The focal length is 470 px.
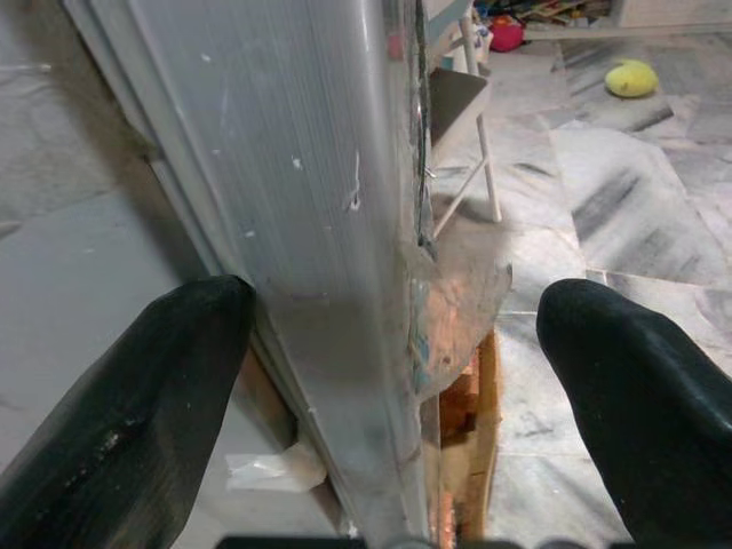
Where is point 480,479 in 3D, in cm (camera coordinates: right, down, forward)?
(18.5, 34.3, 77.5)

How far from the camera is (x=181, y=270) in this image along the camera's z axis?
0.095m

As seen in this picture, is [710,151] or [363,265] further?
[710,151]

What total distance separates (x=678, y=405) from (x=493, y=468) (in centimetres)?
81.6

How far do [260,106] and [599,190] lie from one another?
45.91 inches

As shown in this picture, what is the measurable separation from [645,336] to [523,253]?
98.4 cm

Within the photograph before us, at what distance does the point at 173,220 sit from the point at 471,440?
79.4cm

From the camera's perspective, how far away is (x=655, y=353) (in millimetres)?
68

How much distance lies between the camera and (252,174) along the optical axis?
84mm

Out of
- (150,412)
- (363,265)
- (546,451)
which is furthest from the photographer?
(546,451)

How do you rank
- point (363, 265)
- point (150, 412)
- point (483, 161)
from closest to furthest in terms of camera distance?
1. point (150, 412)
2. point (363, 265)
3. point (483, 161)

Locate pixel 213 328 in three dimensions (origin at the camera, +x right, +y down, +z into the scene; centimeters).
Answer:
(-2.7, 0.9, 8.0)

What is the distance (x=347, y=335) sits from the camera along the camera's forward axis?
0.117m

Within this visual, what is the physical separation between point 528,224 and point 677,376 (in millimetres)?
1038

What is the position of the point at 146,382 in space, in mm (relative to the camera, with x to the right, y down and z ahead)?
(-31, 15, 65)

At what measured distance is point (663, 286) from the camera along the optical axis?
954 millimetres

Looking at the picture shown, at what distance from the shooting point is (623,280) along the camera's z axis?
96.5 cm

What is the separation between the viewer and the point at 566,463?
2.588 feet

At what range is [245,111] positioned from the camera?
76 millimetres

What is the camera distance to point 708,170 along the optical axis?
43.25 inches

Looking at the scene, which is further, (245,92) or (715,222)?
(715,222)

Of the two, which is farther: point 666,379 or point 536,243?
point 536,243

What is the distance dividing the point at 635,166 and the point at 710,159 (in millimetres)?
178
